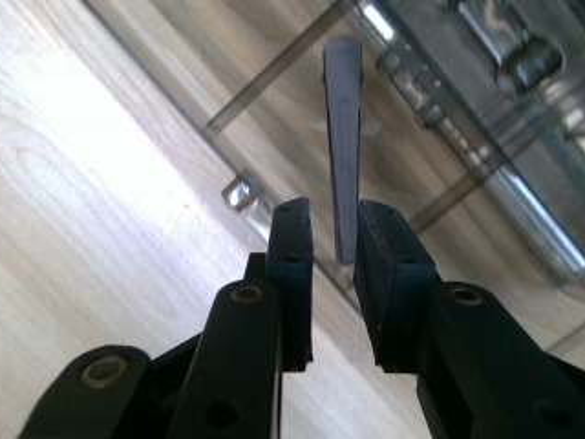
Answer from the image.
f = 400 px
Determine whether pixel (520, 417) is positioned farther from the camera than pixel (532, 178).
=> Nope
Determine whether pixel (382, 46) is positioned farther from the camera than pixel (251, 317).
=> Yep
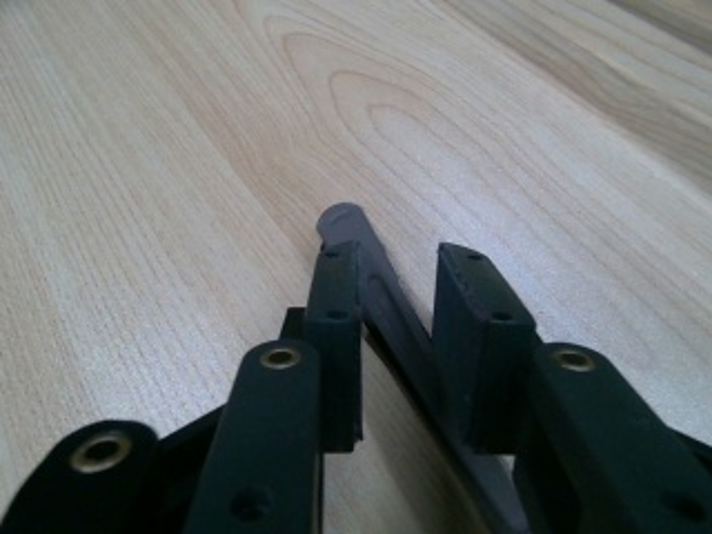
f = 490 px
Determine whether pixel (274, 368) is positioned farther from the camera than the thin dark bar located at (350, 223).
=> Nope
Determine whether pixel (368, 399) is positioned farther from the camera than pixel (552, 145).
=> Nope
